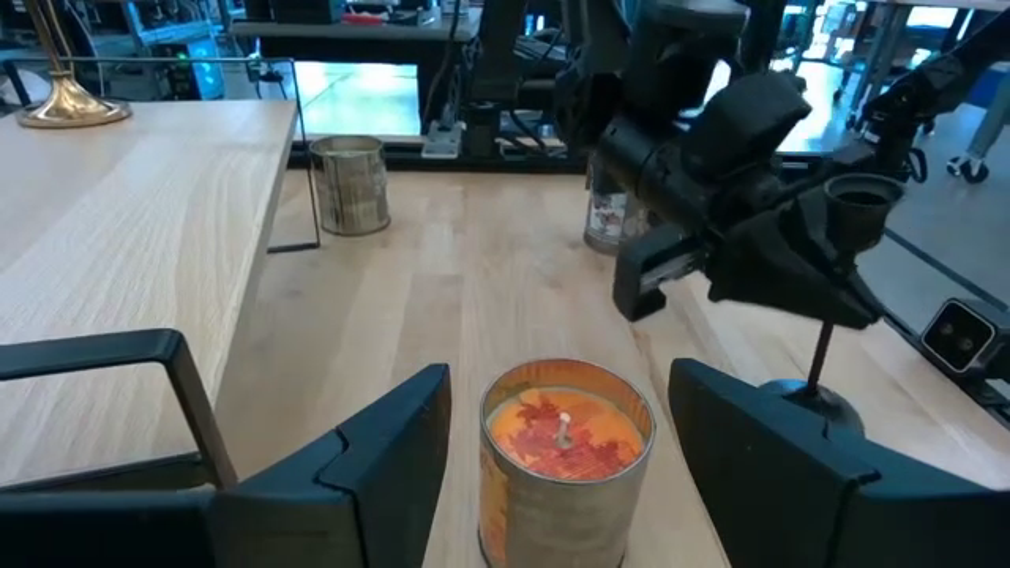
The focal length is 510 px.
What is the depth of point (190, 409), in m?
0.118
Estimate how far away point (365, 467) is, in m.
0.063
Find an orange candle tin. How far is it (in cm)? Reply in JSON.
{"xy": [565, 417], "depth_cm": 23.9}
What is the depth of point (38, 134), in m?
0.333
